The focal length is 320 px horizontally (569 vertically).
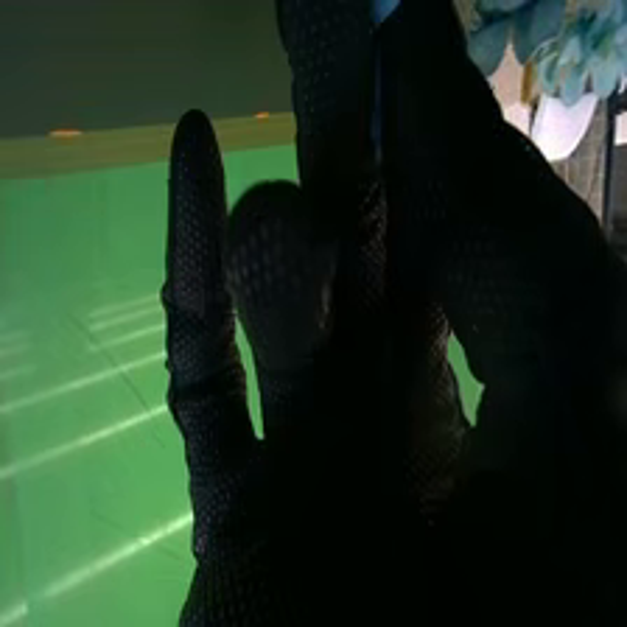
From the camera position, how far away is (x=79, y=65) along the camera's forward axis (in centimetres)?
20.0

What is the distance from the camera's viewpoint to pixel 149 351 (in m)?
0.703

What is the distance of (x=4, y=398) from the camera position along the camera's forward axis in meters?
0.616

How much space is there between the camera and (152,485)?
73.2 cm

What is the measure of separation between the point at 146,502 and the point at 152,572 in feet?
0.337

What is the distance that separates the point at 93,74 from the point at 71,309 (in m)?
0.567

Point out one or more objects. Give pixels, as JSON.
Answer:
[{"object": "white petal", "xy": [561, 130]}]

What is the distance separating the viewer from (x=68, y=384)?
0.651 meters

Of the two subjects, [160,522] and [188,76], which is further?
[160,522]

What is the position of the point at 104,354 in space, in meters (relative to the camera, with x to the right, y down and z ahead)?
(-0.452, 0.052, 0.670)

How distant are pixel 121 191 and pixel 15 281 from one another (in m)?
0.210

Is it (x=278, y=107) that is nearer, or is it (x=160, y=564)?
(x=278, y=107)

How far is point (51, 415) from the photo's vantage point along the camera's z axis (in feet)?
2.120

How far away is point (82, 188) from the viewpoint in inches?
24.68

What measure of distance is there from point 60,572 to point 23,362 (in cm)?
27.1

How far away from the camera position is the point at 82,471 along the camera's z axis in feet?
2.221

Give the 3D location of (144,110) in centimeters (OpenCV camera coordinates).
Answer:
(-12.5, -8.1, 22.7)

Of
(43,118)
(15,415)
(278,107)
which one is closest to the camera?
(43,118)
